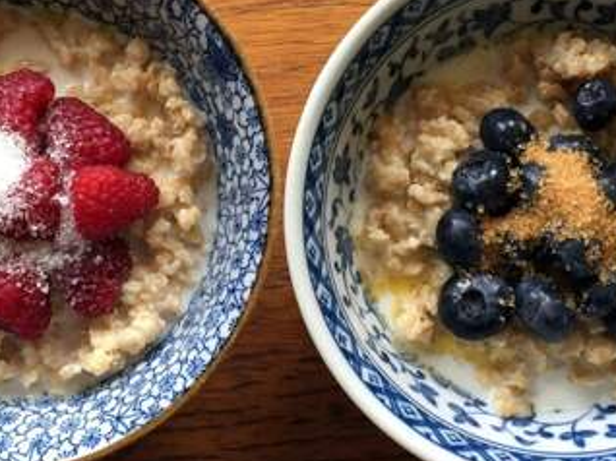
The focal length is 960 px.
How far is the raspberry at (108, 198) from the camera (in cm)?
22.5
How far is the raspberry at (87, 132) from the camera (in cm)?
23.4
